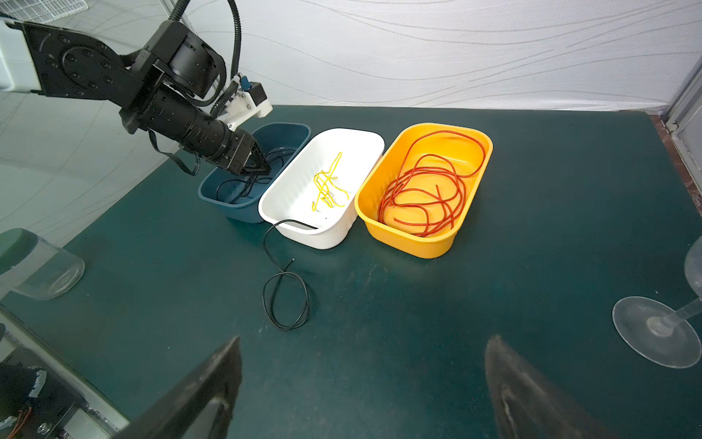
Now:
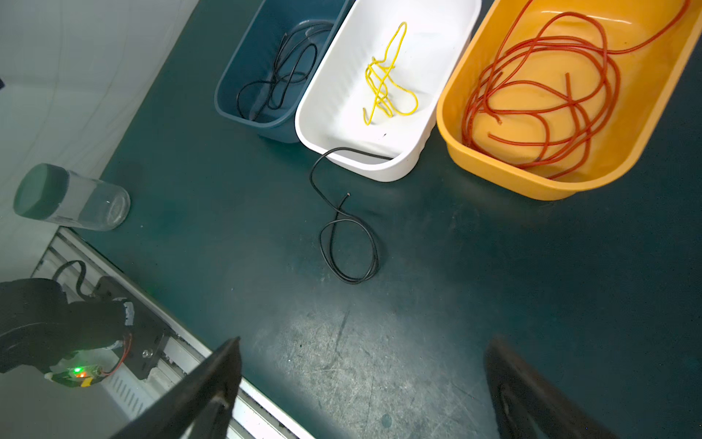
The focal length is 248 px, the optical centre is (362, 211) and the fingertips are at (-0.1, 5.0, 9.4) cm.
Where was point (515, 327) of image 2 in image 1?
[411, 354]
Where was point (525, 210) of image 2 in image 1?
[418, 268]
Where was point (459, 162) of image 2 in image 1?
[374, 234]
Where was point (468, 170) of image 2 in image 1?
[380, 240]
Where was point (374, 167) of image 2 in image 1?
[309, 231]
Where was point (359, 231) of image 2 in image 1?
[298, 287]
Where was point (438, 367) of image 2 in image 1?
[350, 397]
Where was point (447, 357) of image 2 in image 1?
[358, 387]
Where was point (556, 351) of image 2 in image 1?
[439, 369]
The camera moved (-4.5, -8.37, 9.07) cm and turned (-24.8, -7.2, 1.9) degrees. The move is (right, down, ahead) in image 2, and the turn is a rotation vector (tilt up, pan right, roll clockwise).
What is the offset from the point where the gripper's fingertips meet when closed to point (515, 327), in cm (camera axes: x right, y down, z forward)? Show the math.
In image 1: (411, 354)
Lens distortion: small
Corrected for the turn = (411, 354) rotated by (24.8, 7.2, -1.9) degrees = (439, 234)
Shift in y = 234 - 327 = -93 px
Pixels from centre = 234 - 211 = 23 px
Depth = (focal length * move down - pixels from centre * move ahead) / shift = (248 * (-8.37) - 23 * 9.07) / (-93) = (-2075.76 - 208.61) / (-93) = -2284.37 / (-93) = 24.6 cm
Right of the camera ≈ 15.1 cm
Down from the camera ≈ 10.8 cm
From the fingertips = (right, down, depth) - fingertips = (15.1, 10.8, 24.6) - (-0.1, 5.0, 9.4) = (15.2, 5.8, 15.2) cm
Is that point where the fingertips would close? no
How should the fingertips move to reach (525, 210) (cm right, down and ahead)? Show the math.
In image 1: (418, 268)
Lens distortion: small
Corrected for the turn = (418, 268) rotated by (24.8, 7.2, -1.9) degrees = (452, 156)
Shift in x = 452 - 525 = -73 px
Pixels from centre = 452 - 362 = 90 px
Depth = (focal length * move right - pixels from centre * move ahead) / shift = (248 * (-4.5) - 90 * 9.07) / (-73) = (-1116 - 816.3) / (-73) = -1932.3 / (-73) = 26.5 cm
Right of the camera = (x - centre x) * depth / focal length = (525 - 362) * 26.5 / 248 = 17.4 cm
Down from the camera = (y - centre y) * depth / focal length = (210 - 211) * 26.5 / 248 = -0.1 cm
From the fingertips = (right, down, depth) - fingertips = (17.4, -0.1, 26.5) - (-0.1, 5.0, 9.4) = (17.5, -5.1, 17.1) cm
Is that point where the fingertips would close? no
